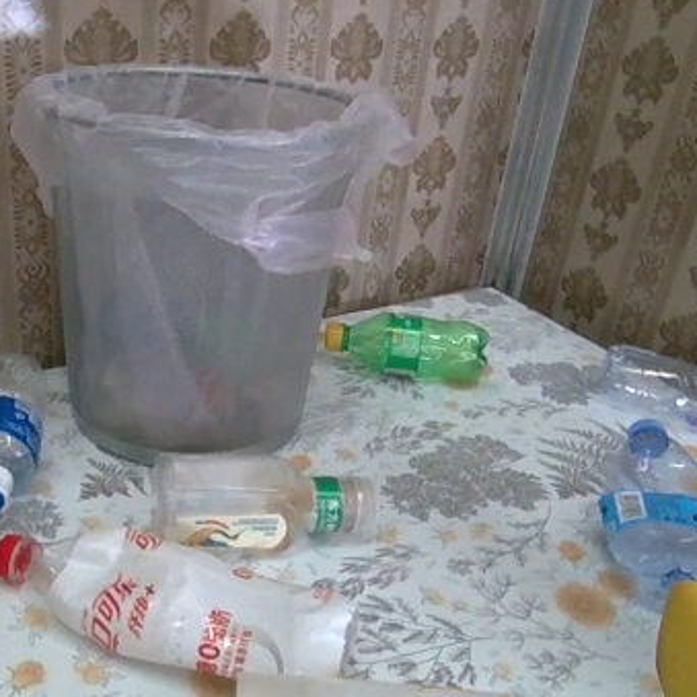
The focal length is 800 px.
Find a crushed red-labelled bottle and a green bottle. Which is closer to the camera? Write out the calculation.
Crushed red-labelled bottle: at (153, 601), depth: about 47.5 cm
Green bottle: at (414, 346), depth: about 79.0 cm
Depths: 47.5 < 79.0
Closer: crushed red-labelled bottle
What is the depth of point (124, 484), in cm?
63.5
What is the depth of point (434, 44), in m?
0.880
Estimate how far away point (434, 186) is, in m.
0.976
